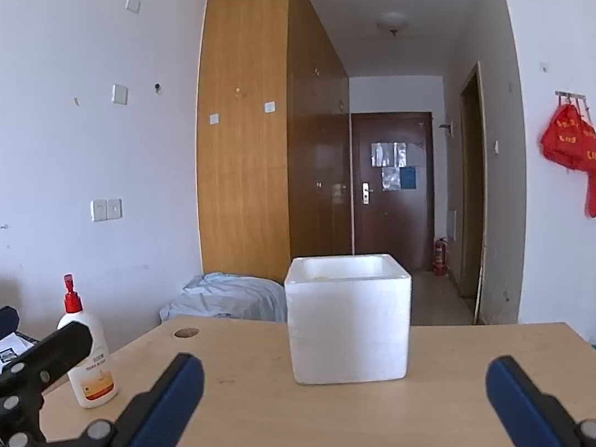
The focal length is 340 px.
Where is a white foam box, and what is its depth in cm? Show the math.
Location: (351, 303)
Opposite edges: (288, 322), (409, 316)
Size in pixels = sqrt((409 - 288)^2 + (322 - 316)^2) = 121 px
Physical size ≈ 16.7 cm
Depth = focal length * physical size / size in pixels = 340 * 16.7 / 121 = 46.9 cm
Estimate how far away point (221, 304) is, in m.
1.545
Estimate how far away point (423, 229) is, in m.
4.131
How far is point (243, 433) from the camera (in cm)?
35.9
